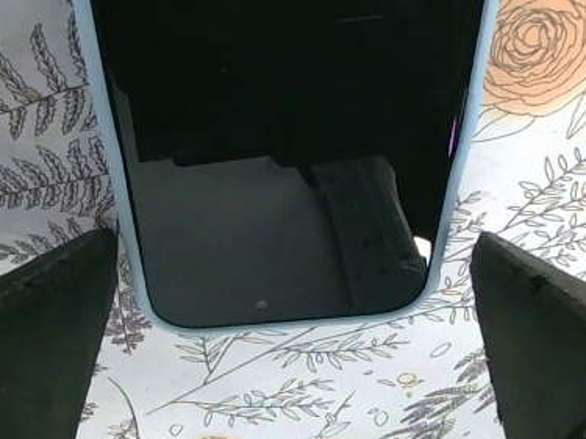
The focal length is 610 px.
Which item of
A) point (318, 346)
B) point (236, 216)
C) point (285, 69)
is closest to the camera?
point (285, 69)

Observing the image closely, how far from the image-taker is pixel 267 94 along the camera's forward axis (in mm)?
116

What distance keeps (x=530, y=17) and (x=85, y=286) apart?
10.9 centimetres

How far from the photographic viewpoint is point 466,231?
163mm

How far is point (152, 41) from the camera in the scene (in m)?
0.108

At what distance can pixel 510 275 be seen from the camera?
12.3 centimetres

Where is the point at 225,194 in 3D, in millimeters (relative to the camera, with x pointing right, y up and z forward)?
(-14, 5, 129)

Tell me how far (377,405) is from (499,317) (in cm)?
9.5

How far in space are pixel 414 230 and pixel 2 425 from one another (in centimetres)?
9.2

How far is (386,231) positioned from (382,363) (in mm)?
70

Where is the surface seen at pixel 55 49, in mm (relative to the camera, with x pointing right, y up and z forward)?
(-47, 34, 118)

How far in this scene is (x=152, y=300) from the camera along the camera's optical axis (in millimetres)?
150

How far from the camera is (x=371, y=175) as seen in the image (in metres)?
0.130

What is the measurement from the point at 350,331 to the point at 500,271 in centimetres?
6.7

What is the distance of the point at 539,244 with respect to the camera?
0.169m

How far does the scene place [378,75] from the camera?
0.378 ft

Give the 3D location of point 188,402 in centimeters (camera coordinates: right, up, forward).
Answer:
(-3.4, -5.8, 20.1)

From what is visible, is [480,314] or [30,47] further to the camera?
[480,314]

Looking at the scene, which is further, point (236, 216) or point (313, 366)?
point (313, 366)

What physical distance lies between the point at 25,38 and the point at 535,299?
0.353ft

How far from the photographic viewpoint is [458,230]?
0.162 meters

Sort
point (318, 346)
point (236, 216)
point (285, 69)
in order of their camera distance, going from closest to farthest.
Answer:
point (285, 69)
point (236, 216)
point (318, 346)
